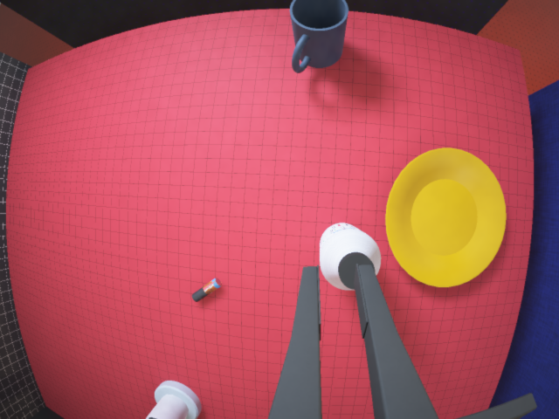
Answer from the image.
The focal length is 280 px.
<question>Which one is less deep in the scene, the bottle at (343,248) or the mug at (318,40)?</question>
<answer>The bottle</answer>
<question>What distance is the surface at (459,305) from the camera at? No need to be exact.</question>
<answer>0.34 m</answer>
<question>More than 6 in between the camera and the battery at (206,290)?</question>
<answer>Yep</answer>
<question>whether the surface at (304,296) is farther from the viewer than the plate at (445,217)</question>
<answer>Nope</answer>
